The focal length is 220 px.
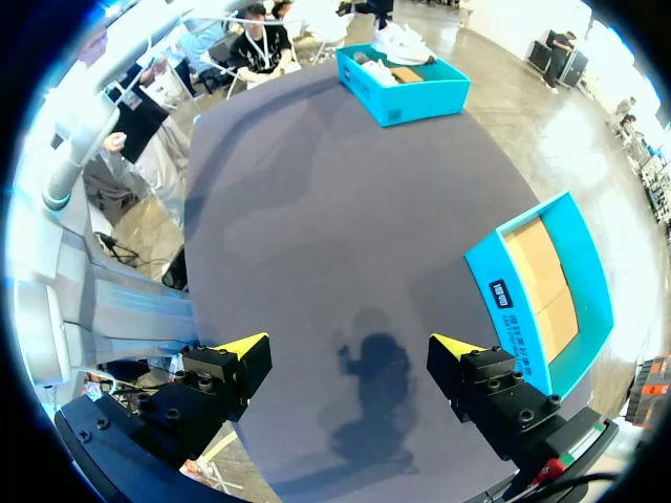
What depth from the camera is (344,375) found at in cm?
38.6

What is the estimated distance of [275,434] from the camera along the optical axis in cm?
35.2

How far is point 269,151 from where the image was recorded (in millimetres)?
554

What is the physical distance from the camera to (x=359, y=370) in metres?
0.386

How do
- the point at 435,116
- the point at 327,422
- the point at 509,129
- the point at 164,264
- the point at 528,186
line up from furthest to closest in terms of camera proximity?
the point at 509,129 → the point at 164,264 → the point at 435,116 → the point at 528,186 → the point at 327,422

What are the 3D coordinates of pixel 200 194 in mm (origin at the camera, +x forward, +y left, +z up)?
(541, 456, 193)

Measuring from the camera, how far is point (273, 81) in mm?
692

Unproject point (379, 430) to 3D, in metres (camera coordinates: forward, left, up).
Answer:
(0.346, -0.058, -0.351)

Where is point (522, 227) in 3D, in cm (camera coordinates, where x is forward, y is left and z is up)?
(42.2, -42.7, 7.4)

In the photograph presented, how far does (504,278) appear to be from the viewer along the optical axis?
1.011ft

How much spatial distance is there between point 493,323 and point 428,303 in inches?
6.28

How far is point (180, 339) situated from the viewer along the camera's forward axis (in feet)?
2.211

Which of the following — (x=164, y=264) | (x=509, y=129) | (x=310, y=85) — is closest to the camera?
(x=310, y=85)

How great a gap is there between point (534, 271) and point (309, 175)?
603mm

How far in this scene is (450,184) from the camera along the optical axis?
18.78 inches

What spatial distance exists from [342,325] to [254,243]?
27.1cm

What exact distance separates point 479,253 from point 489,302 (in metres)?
0.109

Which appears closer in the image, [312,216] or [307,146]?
[312,216]

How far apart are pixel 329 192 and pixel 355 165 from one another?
0.328 feet

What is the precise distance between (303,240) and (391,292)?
0.705 ft

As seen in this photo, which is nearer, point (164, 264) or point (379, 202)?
point (379, 202)

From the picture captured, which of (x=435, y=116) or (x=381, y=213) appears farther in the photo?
(x=435, y=116)

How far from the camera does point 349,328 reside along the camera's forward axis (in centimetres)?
41.0
